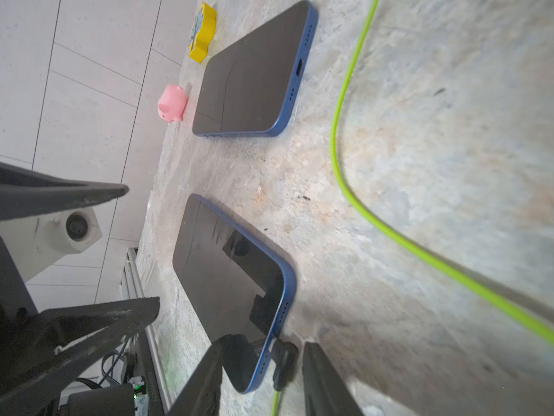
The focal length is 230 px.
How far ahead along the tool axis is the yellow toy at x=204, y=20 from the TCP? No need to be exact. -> 27 cm.
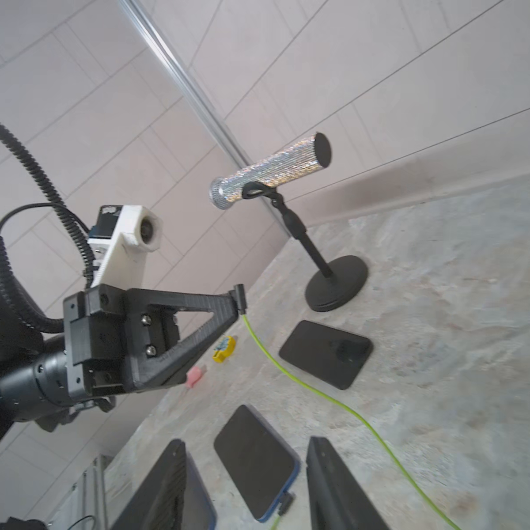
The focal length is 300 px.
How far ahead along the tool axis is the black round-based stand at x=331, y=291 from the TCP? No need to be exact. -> 37 cm.
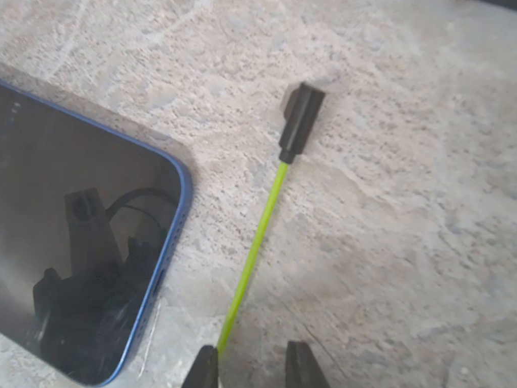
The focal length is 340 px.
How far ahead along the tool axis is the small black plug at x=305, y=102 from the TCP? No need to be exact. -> 4 cm.
